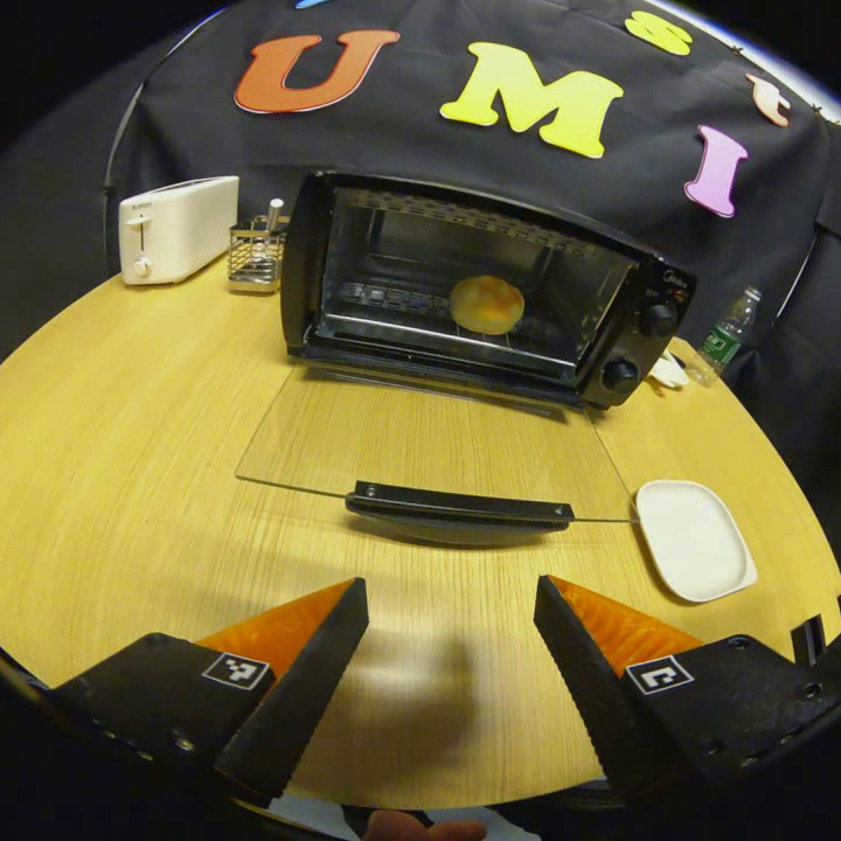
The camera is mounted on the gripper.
camera proximity the dark handle vs the round golden bun = the dark handle
the round golden bun width estimate = 2.5in
